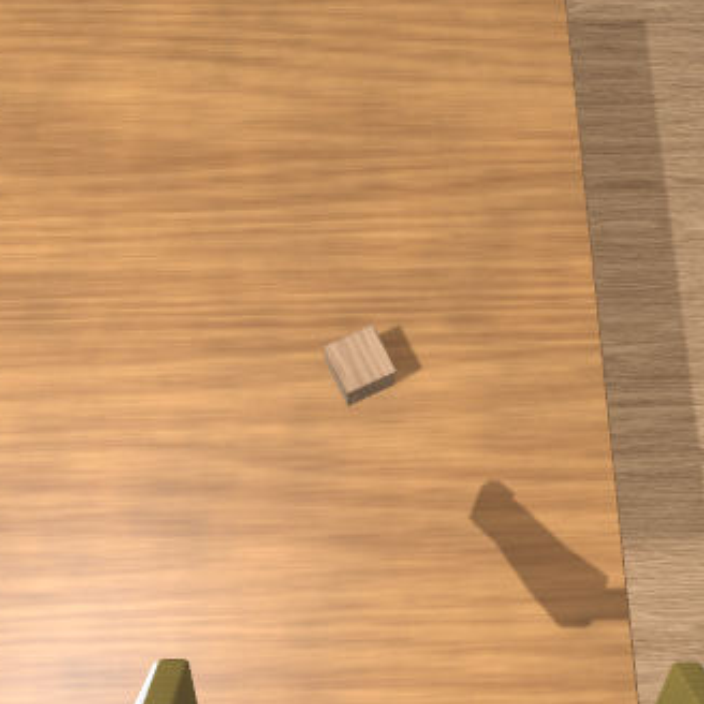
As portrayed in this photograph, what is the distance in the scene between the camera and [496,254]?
1.130ft

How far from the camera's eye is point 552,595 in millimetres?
279

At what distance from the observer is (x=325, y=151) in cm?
36.7

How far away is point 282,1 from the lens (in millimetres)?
402

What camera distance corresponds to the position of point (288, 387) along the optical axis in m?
0.318

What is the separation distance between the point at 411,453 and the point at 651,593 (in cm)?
85.0

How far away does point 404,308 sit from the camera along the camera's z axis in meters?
0.333

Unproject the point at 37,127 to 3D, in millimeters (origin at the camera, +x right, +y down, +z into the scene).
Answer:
(-187, -130, 372)

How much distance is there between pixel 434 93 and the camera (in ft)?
1.247

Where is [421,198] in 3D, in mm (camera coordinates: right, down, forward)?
(42, -88, 356)

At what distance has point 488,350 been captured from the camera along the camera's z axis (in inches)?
12.78

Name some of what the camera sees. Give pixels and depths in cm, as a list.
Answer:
- cube (359, 365): 29.2 cm
